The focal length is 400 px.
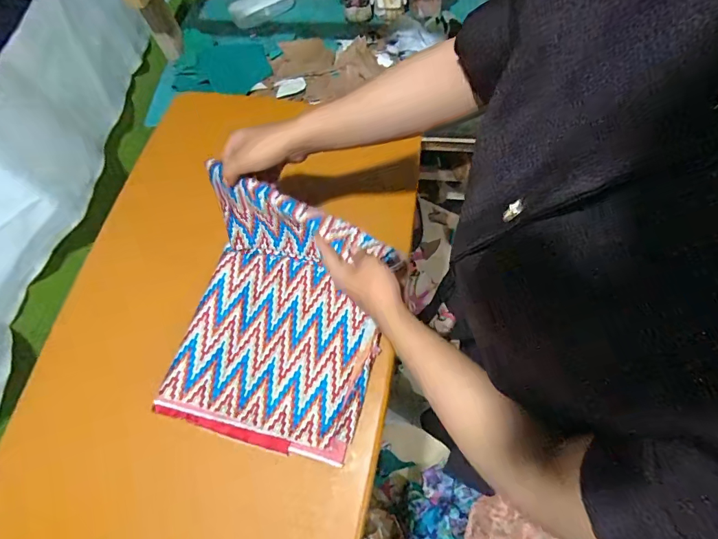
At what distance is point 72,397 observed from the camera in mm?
594

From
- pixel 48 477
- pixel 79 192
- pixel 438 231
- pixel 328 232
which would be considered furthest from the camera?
pixel 438 231

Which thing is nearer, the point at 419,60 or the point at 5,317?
the point at 419,60

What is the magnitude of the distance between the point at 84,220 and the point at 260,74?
1.594ft

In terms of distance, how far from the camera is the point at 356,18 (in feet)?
3.19

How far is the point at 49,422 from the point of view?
56.5cm

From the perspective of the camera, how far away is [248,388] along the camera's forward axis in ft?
1.78

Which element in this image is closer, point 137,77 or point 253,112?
point 253,112

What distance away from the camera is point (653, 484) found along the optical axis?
8.90 inches

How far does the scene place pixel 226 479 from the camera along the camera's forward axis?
0.58m

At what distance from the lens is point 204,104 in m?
0.75

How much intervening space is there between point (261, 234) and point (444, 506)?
91.3 cm

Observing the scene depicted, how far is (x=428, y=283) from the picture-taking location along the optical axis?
1342 millimetres

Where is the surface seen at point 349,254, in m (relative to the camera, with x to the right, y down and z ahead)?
(-0.010, -0.018, 0.474)

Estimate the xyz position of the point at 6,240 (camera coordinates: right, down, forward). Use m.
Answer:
(-0.571, -0.047, 0.681)

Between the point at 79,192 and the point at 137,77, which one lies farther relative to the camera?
the point at 137,77

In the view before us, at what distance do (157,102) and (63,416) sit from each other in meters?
0.67

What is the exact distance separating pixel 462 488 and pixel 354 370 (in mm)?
781

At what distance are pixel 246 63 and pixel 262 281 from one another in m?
0.60

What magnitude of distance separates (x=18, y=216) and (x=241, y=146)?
1.550 feet

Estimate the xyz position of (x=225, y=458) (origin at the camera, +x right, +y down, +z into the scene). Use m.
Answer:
(-0.196, 0.278, 0.604)

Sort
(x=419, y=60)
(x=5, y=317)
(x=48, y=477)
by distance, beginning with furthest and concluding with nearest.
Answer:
(x=5, y=317) → (x=48, y=477) → (x=419, y=60)

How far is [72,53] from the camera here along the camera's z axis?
757mm
